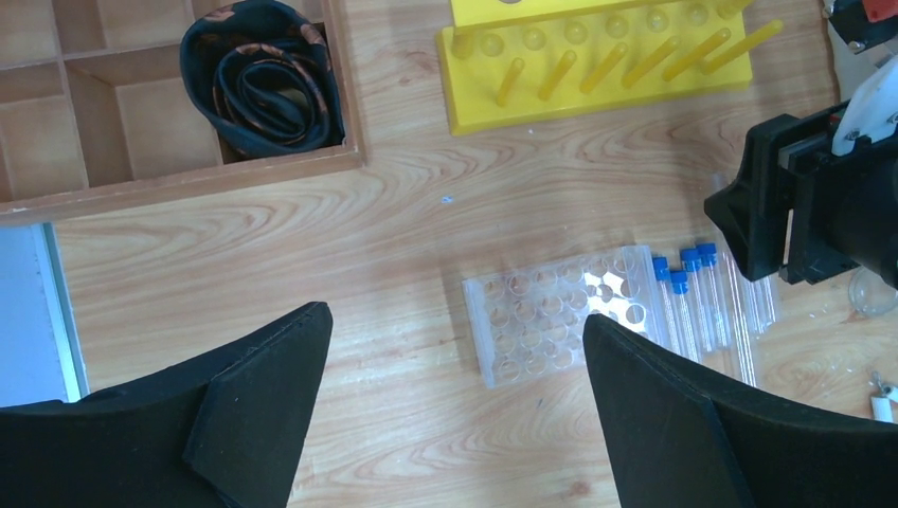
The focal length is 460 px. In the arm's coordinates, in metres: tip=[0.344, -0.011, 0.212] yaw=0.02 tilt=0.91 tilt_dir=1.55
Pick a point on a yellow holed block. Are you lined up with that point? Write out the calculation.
Yellow holed block: pixel (476, 74)
Spot straight below the gripper: (446, 293)
Gap right in the image ≈ 0.019 m
Gap up in the image ≈ 0.160 m
Image right, in the arm's axes = (cos(yaw), sin(yaw)) = (cos(0.02), sin(0.02)) = (1.000, 0.020)
Image up, in the arm's axes = (-sin(yaw), cos(yaw)) = (-0.020, 1.000)
Move = gap right · image right + gap up · image up = 0.019 · (1.000, 0.020) + 0.160 · (-0.020, 1.000) = (0.016, 0.160) m
Goal = tip + move = (0.344, -0.011) + (0.016, 0.160) = (0.360, 0.149) m
Length of the move = √(0.016² + 0.160²) = 0.161 m
Lined up (within 0.02 m)? 0.161 ≥ 0.02, so no
